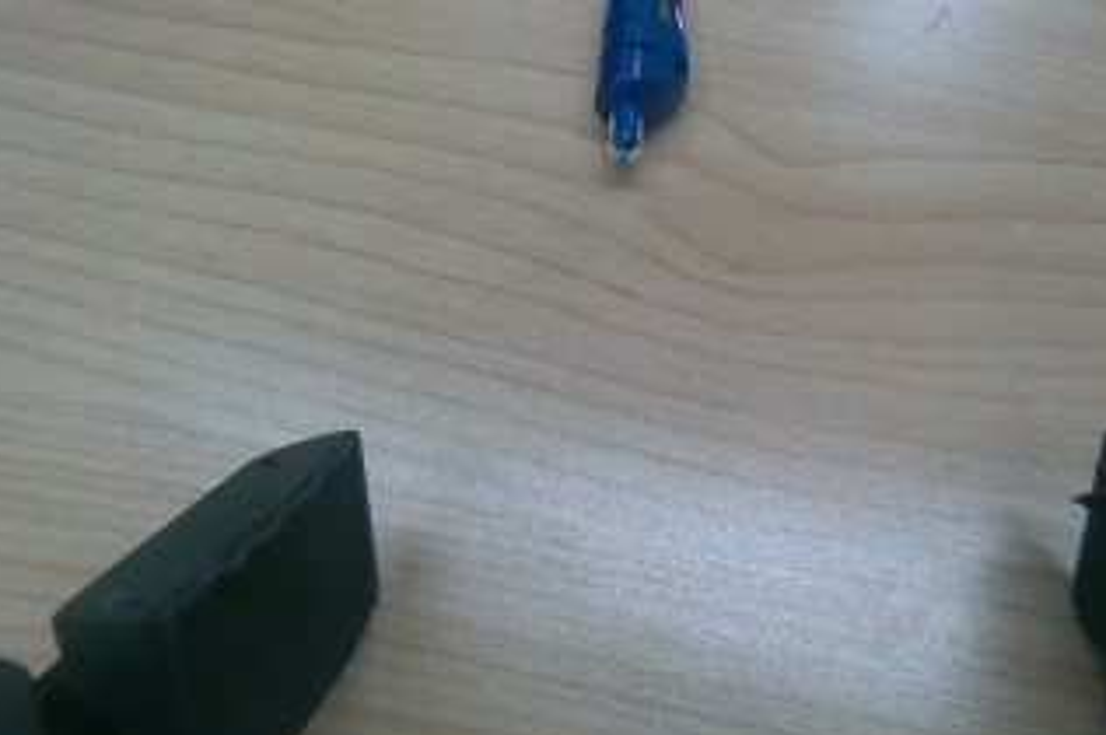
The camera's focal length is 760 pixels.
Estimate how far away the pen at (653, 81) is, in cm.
13.0
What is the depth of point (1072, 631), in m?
0.098
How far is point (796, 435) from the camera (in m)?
0.110
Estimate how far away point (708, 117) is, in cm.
13.9
